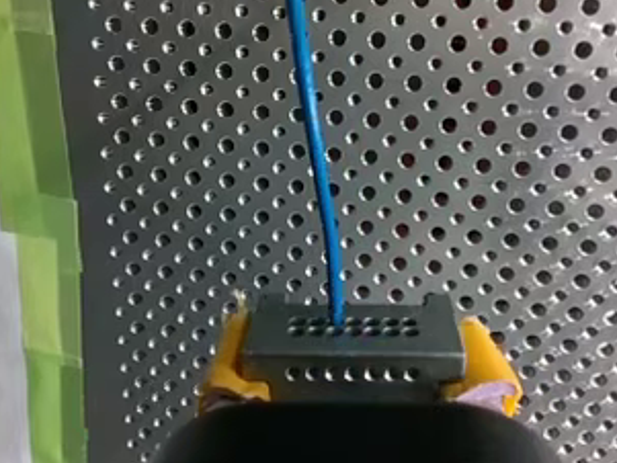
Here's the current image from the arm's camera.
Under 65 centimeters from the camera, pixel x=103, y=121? Yes.
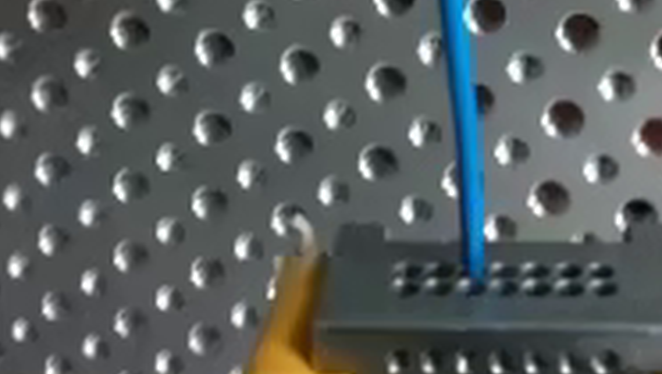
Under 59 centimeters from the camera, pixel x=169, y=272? Yes.
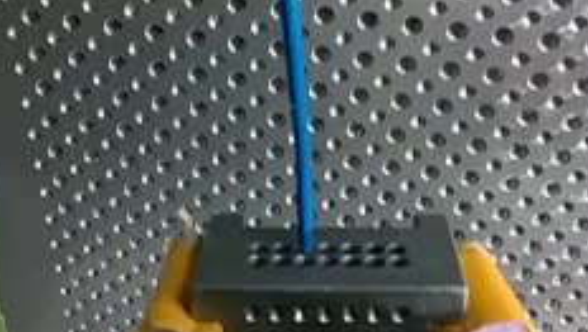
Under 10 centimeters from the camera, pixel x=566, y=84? No.
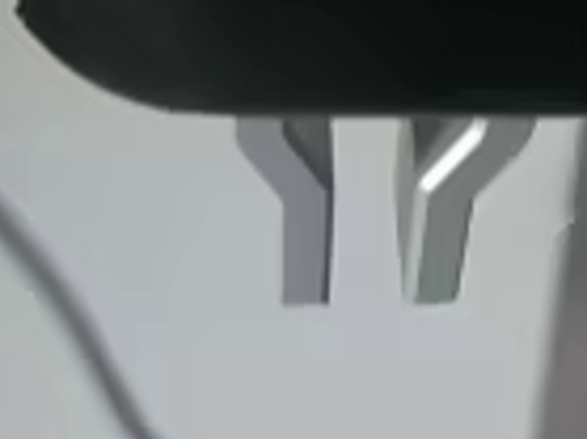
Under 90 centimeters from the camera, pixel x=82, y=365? Yes.
